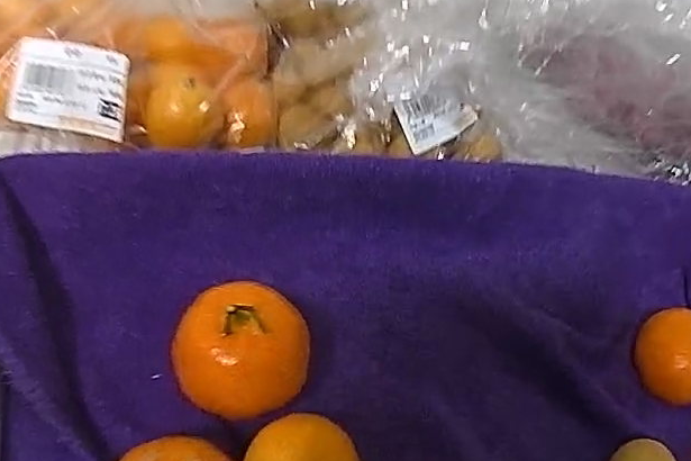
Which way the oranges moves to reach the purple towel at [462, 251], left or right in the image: right.
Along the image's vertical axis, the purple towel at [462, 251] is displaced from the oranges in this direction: up.
